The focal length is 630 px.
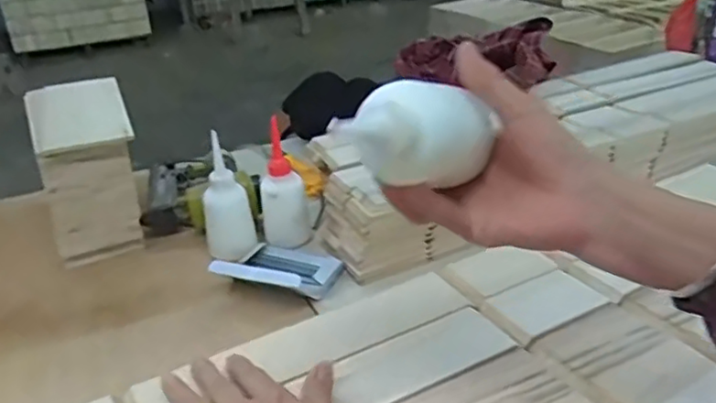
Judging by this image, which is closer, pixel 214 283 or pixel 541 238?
pixel 541 238

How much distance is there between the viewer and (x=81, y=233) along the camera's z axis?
2.658 feet

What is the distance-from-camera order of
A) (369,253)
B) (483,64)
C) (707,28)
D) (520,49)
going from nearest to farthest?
(483,64) → (369,253) → (520,49) → (707,28)

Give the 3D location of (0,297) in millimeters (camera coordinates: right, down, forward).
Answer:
(-428, 115, 758)

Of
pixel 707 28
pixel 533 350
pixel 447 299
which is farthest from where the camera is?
pixel 707 28

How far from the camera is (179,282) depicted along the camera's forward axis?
0.77m

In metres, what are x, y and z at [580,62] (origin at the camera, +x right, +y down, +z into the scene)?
(0.585, -0.365, 1.668)

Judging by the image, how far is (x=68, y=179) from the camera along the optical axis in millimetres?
763

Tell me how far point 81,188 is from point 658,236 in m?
0.67

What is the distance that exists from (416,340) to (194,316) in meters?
0.32

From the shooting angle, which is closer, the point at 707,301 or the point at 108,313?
the point at 707,301

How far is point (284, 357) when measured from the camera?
1.521 ft

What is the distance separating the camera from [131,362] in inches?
25.61

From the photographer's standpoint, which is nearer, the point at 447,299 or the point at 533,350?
the point at 533,350

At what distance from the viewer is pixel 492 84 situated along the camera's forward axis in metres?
0.37

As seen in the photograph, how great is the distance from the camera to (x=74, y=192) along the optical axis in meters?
0.78

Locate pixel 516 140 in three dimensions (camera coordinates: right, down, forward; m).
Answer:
(0.093, -0.036, 0.370)

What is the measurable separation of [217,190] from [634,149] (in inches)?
23.29

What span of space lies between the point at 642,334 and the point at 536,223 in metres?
0.20

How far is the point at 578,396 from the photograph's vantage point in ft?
1.42

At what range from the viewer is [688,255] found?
0.33 meters

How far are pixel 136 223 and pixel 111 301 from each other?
0.12m

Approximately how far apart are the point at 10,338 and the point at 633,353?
635 millimetres
